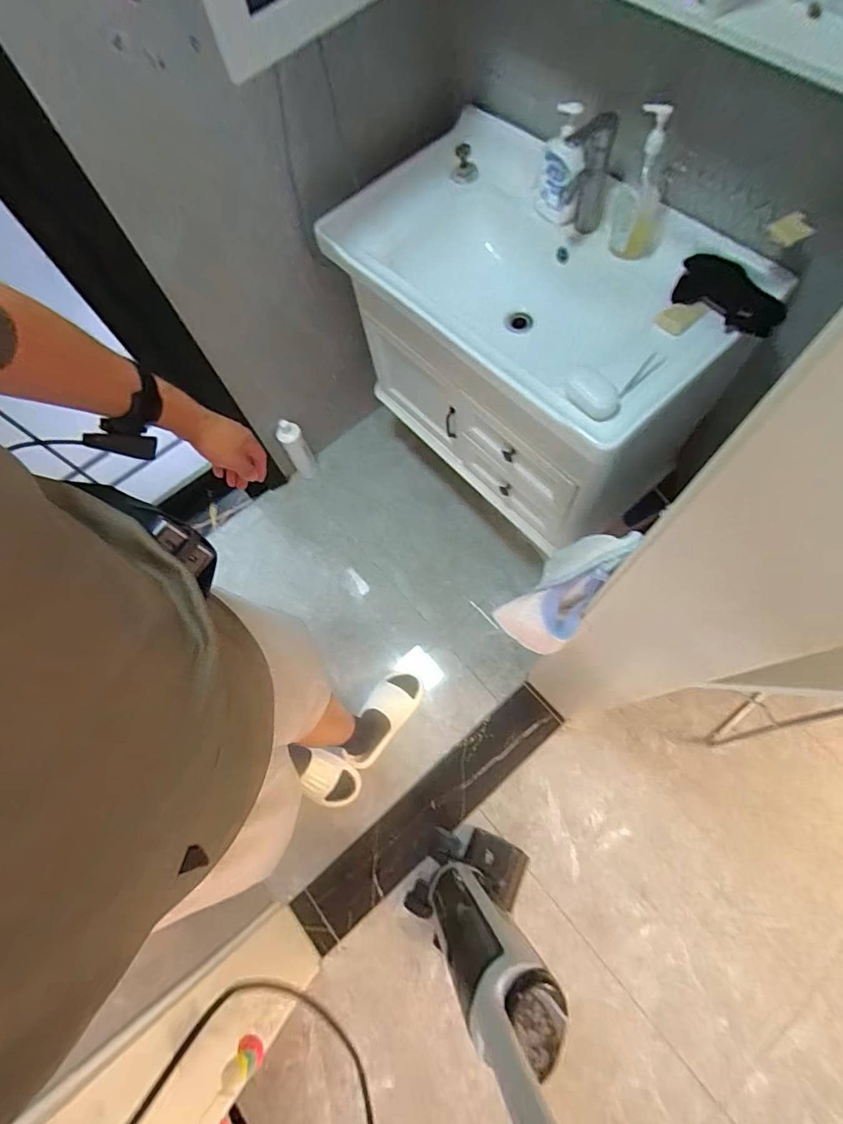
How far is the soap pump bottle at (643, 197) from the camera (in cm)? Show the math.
Endpoints: (649, 103), (631, 261)
Real size: about 26.4 cm
Size in pixels = sqrt((649 - 631)^2 + (261 - 103)^2) = 159 px
Focal length: about 490 px
Depth = focal length * real size / size in pixels = 490 * 26.4 / 159 = 81.4 cm
